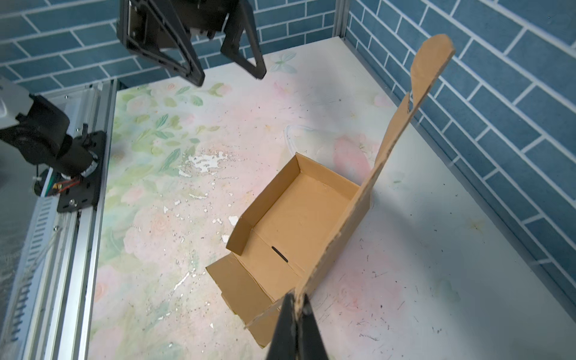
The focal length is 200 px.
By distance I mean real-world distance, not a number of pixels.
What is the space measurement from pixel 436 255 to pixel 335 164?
240 millimetres

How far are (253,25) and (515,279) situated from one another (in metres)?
0.54

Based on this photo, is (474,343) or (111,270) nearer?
(474,343)

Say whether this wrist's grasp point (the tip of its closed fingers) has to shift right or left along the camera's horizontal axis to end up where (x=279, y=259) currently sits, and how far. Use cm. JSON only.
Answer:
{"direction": "left", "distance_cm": 2.3}

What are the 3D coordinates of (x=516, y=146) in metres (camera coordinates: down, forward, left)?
(-0.067, 0.343, -0.377)

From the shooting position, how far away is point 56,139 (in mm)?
370

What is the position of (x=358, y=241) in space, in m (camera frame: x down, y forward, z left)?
(0.090, 0.370, -0.119)

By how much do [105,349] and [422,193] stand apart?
0.60 m

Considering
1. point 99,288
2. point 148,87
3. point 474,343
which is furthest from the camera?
point 148,87

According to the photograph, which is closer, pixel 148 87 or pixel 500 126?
pixel 500 126

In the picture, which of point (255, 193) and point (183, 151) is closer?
point (255, 193)

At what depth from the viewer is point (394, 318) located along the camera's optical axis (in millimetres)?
315

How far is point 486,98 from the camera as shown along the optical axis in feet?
1.20

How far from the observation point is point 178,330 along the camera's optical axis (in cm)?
31.5

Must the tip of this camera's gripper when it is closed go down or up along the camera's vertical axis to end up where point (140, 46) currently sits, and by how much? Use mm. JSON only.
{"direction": "up", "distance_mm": 174}

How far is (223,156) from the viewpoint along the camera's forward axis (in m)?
0.47

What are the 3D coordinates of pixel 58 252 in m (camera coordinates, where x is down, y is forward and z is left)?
(0.110, 0.374, 0.433)

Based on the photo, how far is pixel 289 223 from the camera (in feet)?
1.25

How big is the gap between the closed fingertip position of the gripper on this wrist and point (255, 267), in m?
0.28

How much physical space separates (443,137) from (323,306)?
44.0cm

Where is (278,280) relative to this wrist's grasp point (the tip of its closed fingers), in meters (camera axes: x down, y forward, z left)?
(0.093, 0.245, 0.022)

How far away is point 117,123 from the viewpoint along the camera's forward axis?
0.53m

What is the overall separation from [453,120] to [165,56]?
0.52m

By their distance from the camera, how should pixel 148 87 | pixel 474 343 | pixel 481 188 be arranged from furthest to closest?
pixel 148 87
pixel 481 188
pixel 474 343

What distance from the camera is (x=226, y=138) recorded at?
49.1 cm

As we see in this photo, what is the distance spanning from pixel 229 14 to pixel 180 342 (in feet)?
1.43

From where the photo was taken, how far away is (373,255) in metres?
0.36
